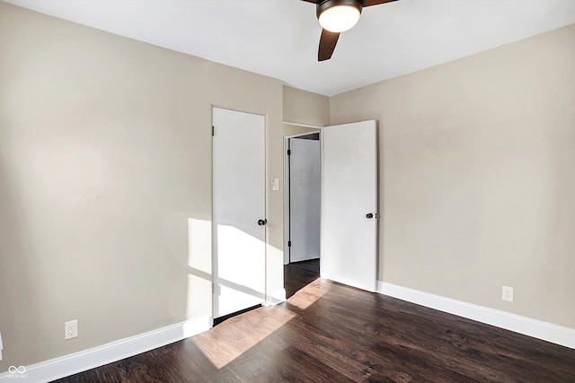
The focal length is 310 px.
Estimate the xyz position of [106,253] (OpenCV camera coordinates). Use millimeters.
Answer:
(-1364, 467, 2324)

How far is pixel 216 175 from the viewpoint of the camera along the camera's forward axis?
295 cm

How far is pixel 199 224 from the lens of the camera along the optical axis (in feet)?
9.18

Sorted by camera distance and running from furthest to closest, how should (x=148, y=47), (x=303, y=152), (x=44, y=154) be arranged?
(x=303, y=152), (x=148, y=47), (x=44, y=154)

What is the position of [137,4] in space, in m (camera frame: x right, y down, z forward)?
(-0.97, -1.21, 2.00)

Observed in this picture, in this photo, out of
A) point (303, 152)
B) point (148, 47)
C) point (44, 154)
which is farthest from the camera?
point (303, 152)

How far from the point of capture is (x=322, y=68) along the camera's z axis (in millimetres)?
3180

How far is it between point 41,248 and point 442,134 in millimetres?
3552

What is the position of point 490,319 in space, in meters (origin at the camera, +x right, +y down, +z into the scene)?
(1.88, 1.19, 2.85)

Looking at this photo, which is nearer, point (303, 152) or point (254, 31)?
point (254, 31)

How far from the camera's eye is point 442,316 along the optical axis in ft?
10.0

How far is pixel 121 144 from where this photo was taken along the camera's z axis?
2393 mm

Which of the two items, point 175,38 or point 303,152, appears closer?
point 175,38

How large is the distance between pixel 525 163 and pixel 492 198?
39 centimetres

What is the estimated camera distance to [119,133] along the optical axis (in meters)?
2.38

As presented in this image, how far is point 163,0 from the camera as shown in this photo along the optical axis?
1.96 meters

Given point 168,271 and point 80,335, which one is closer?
point 80,335

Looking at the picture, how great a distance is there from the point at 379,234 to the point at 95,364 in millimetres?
3024

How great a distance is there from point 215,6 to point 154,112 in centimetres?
99

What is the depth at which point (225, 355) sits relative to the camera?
7.86 feet

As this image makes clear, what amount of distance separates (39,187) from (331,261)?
3.24m

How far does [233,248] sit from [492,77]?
9.57 feet

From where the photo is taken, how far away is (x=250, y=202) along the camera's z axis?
3.21 m
